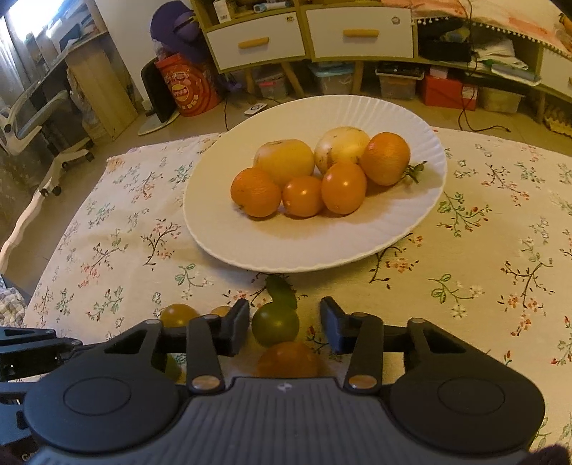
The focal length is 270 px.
<question>The green fruit located at [275, 324] vs the plate located at [222, 233], which is nearer the lens?</question>
<answer>Pretty sure it's the green fruit.</answer>
<question>The orange located at [288, 360] vs point [261, 155], which is nearer the lens?</question>
<answer>Pretty sure it's the orange located at [288, 360].</answer>
<question>Point [205, 392] vs point [301, 325], which is nearer the lens?</question>
<answer>Pretty sure it's point [205, 392].</answer>
<question>Point [431, 320] vs point [148, 115], which is nearer the lens?</question>
<answer>Pretty sure it's point [431, 320].</answer>
<question>Point [186, 312] vs point [487, 167], which is nearer the lens?</question>
<answer>Pretty sure it's point [186, 312].</answer>
